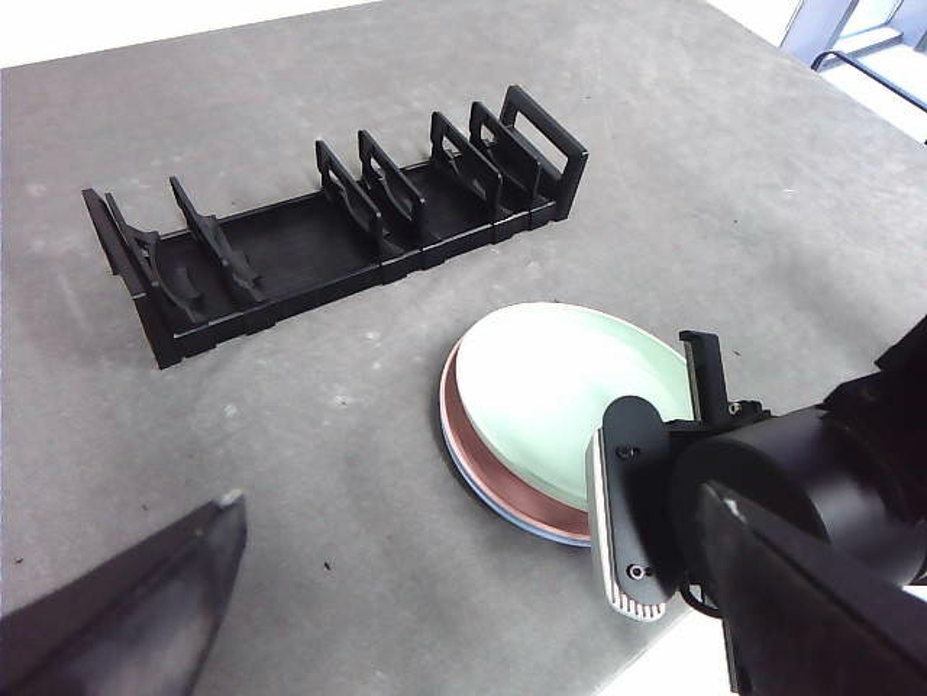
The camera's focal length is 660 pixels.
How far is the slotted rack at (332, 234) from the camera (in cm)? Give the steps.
True size ≈ 13.2 cm
Opposite edges: (322, 140), (376, 285)
Size in the image = √((376 - 322)² + (285 - 140)²) = 155 px
Depth = focal length · true size / size in the image = 660 · 13.2 / 155 = 56.2 cm
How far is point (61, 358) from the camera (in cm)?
48.1
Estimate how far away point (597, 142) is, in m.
0.759
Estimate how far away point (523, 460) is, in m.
0.443
